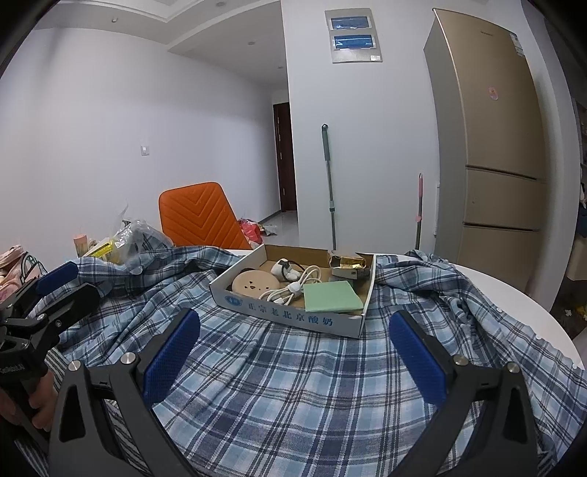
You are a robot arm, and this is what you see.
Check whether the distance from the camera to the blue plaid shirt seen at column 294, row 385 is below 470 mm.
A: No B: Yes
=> B
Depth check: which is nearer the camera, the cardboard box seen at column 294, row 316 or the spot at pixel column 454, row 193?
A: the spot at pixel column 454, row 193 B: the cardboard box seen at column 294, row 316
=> B
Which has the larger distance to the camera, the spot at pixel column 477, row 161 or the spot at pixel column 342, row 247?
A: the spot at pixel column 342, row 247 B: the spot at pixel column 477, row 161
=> A
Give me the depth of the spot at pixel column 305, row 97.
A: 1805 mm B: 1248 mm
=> B
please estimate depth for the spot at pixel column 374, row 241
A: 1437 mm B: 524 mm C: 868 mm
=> A
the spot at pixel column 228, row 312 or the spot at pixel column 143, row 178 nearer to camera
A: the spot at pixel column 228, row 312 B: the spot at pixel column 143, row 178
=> A
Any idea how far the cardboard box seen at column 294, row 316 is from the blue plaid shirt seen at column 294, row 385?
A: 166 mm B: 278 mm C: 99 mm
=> C
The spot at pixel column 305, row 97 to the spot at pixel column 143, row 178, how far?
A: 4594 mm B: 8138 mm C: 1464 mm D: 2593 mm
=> C
